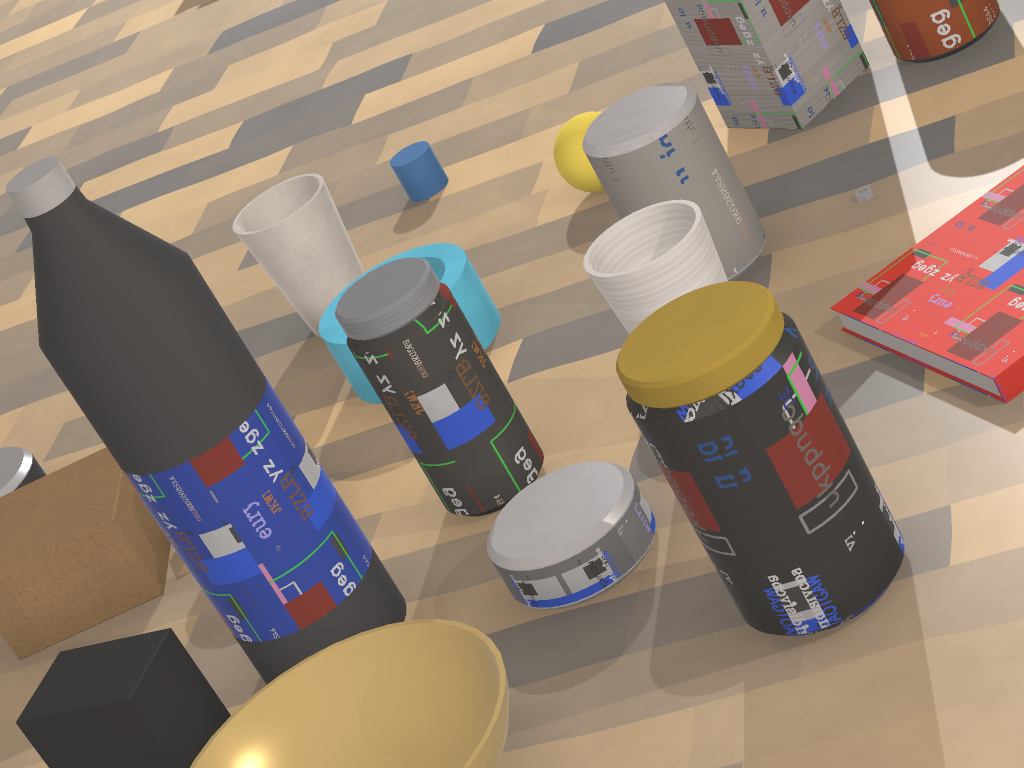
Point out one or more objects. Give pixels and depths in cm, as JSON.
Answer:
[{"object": "cup", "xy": [300, 244], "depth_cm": 165.7}, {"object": "box", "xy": [75, 553], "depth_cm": 149.0}]

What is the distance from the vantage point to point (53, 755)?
1323mm

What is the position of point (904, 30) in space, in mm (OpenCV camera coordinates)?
(250, -225, 1602)

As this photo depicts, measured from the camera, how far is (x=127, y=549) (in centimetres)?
149.0

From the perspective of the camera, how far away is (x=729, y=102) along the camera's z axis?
1.654 metres

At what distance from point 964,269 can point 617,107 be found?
257mm

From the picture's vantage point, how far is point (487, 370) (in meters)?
1.376

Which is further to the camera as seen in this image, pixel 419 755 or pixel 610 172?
pixel 610 172

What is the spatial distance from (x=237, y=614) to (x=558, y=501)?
178 mm

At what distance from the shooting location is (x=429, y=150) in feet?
5.948

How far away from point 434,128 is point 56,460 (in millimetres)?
402

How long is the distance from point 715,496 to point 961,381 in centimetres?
21.4

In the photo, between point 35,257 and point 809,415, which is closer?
point 809,415

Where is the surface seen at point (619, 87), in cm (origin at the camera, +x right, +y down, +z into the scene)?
(7.8, -21.5, 182.2)

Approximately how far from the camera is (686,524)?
1.297 metres

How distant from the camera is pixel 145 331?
123.0cm

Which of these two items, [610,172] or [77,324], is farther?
[610,172]

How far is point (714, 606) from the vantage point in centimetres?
122.4
